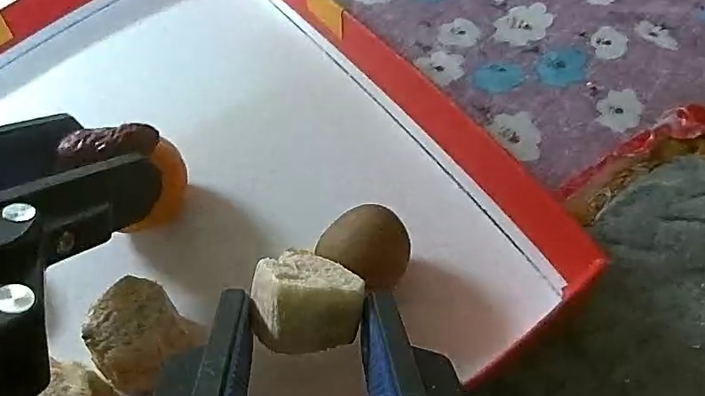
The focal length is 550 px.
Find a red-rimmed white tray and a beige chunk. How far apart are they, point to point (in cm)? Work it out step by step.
Red-rimmed white tray: pixel (293, 117), depth ≈ 19.4 cm
Beige chunk: pixel (308, 301), depth ≈ 11.1 cm
Gap across the image ≈ 4.6 cm
Depth gap = 19.4 - 11.1 = 8.3 cm
Straight-line distance = √(gap across the image² + depth gap²) = √(4.6² + 8.3²) = 9.5 cm
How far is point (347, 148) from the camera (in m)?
0.181
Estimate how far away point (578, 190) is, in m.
0.154
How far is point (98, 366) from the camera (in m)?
0.131
